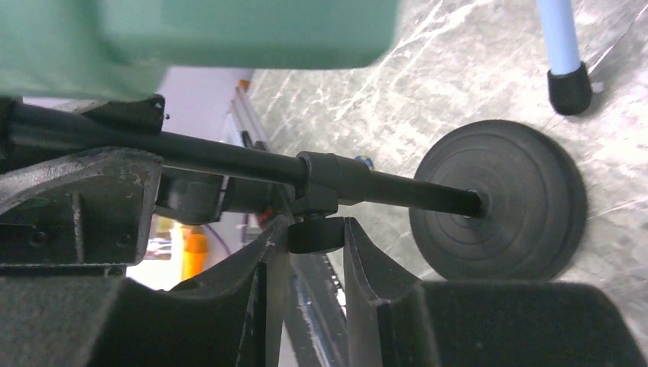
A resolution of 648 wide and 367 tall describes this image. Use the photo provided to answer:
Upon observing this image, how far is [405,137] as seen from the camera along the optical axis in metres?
0.294

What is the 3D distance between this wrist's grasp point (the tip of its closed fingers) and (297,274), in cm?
27.4

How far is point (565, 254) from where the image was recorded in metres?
0.177

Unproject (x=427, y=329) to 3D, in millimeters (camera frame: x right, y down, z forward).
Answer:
(9, 14, 31)

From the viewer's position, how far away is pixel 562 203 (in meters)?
0.179

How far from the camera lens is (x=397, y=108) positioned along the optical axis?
30.7 cm

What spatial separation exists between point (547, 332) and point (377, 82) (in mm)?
324

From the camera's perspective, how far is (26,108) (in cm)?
9.1

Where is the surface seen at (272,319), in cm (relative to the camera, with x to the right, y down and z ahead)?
(-1.6, 3.9, 9.4)

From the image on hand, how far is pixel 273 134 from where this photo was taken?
20.53 inches

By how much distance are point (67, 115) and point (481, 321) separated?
118 millimetres

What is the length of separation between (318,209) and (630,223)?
15.8 cm

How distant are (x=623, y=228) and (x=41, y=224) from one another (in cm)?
26.8

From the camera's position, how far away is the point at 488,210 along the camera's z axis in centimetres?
20.8

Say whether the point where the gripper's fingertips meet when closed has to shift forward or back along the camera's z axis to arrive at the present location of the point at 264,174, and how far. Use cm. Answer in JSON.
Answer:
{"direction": "back", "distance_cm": 2.0}

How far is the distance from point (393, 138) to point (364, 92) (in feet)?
0.233

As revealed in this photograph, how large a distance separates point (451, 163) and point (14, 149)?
22.8cm

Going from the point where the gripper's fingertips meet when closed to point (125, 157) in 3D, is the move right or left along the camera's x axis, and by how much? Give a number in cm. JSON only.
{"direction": "left", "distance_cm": 5.5}

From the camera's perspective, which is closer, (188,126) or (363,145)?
(363,145)

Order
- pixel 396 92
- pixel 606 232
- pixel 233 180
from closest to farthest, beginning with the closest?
pixel 606 232, pixel 396 92, pixel 233 180

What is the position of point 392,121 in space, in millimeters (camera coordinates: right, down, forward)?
(58, -56, 310)

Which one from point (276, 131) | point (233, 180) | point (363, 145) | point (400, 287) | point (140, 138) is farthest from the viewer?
point (276, 131)

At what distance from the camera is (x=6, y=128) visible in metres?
0.086

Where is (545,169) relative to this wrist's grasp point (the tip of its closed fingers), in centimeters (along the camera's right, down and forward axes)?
(12.8, -2.6, 3.8)

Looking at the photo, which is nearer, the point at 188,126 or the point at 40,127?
the point at 40,127

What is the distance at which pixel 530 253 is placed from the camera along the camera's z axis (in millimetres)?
186

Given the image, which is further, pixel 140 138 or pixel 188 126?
pixel 188 126
